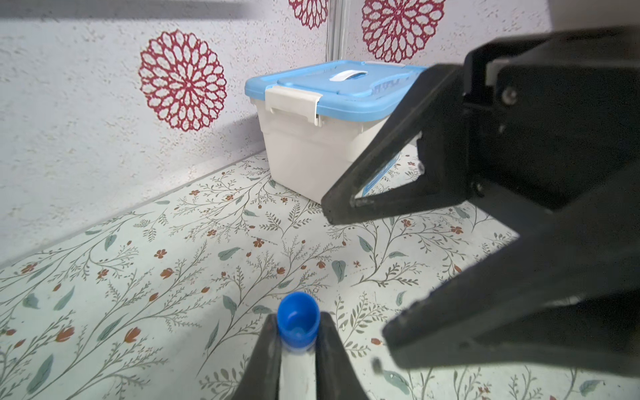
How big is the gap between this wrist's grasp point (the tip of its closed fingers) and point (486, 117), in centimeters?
11.9

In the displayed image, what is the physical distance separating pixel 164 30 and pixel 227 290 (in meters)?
0.425

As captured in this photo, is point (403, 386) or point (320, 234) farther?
point (320, 234)

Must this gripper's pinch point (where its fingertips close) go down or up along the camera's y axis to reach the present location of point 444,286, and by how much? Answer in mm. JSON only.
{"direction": "up", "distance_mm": 32}

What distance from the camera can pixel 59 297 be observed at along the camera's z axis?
27.7 centimetres

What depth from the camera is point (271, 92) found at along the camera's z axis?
1.054ft

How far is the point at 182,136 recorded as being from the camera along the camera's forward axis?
18.87 inches

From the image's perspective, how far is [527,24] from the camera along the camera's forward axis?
435 mm

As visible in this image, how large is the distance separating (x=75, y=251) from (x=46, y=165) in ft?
0.439

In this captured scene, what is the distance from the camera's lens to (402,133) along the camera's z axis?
3.69 inches

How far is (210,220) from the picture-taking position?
38.5 cm

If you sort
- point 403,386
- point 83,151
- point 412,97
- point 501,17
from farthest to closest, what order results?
point 501,17
point 83,151
point 403,386
point 412,97

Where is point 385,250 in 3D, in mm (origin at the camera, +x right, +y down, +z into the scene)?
(124, 72, 328)

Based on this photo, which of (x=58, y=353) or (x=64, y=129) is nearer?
(x=58, y=353)

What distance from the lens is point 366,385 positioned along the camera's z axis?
206 millimetres

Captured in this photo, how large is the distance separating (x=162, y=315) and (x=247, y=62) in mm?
501

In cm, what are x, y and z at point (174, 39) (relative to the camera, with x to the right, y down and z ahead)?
(-22.9, -27.0, 40.7)

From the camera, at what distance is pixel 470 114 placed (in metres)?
0.103

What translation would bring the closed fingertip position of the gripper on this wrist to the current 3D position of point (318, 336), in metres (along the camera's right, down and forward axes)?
(0.007, -0.005, -0.015)

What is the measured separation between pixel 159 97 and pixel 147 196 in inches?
7.30

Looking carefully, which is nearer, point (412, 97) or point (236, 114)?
point (412, 97)

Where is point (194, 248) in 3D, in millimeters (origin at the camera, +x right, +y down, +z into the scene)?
(-160, 71, 336)

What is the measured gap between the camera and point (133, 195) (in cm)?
44.6

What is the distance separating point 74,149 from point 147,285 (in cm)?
25.6

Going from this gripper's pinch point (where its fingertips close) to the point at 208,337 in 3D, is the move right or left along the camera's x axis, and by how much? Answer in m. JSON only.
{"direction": "left", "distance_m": 0.098}

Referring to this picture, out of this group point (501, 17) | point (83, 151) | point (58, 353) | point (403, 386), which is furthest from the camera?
point (501, 17)

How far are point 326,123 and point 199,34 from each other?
1.093ft
